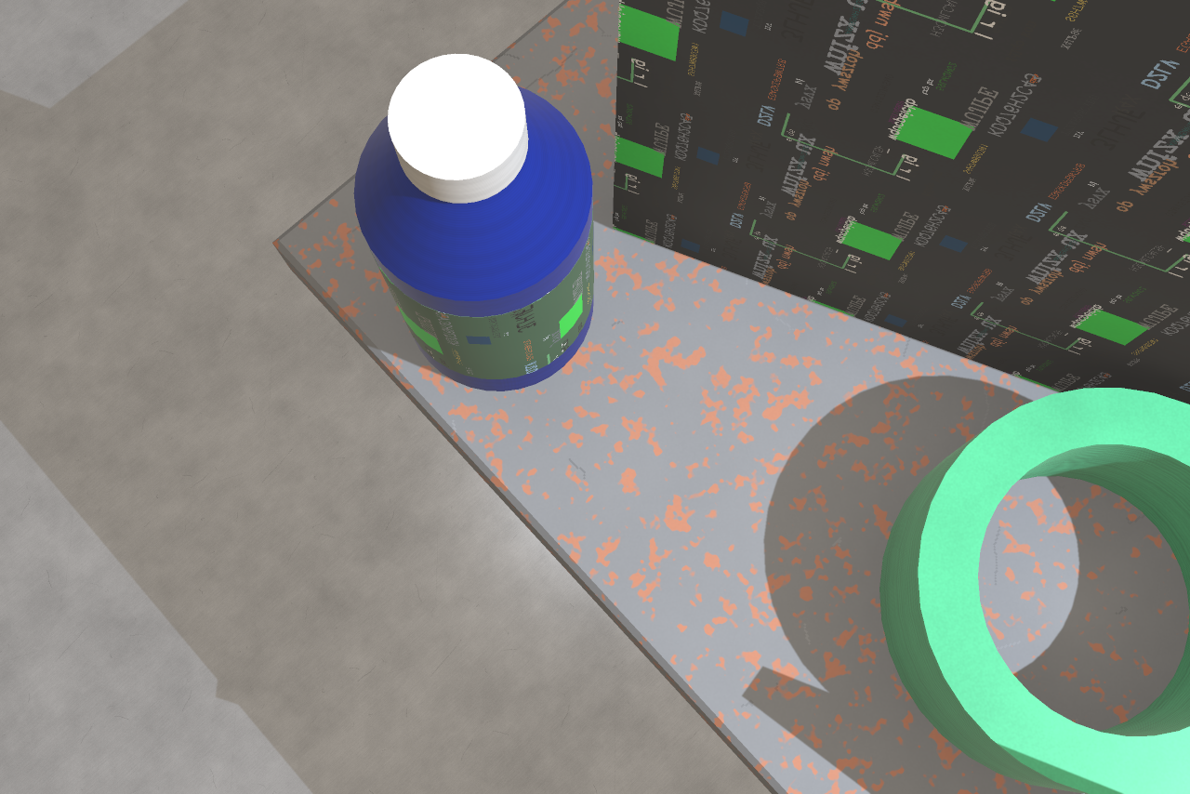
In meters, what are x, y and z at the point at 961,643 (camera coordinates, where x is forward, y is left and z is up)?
(0.338, -0.095, -0.064)

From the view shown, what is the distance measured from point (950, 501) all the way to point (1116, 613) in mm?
81

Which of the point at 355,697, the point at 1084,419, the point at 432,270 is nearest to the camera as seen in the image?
the point at 432,270

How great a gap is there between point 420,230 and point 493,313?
3.3 centimetres

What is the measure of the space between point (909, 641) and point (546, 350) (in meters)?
0.129

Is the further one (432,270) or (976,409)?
(976,409)

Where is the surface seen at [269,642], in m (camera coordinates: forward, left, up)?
(1.034, 0.258, -0.195)

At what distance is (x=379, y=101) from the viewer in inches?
45.08

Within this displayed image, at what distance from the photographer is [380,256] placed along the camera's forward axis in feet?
1.041

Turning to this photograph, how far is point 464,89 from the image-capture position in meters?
0.286

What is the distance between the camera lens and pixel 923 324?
1.284 ft

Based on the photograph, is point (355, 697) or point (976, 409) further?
point (355, 697)

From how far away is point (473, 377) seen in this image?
1.275 ft

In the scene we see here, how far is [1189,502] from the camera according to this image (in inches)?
14.39

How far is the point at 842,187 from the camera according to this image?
0.327m

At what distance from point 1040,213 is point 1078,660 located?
5.94 inches

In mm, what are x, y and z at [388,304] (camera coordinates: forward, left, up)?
(410, 65, 29)

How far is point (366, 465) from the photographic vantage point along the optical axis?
1.068 metres

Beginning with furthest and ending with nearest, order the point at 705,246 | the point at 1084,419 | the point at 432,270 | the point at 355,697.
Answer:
1. the point at 355,697
2. the point at 705,246
3. the point at 1084,419
4. the point at 432,270

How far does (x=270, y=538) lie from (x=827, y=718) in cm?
75.1

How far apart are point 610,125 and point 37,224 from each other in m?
0.847

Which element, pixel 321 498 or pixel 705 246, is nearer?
pixel 705 246

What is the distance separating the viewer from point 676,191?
0.368m
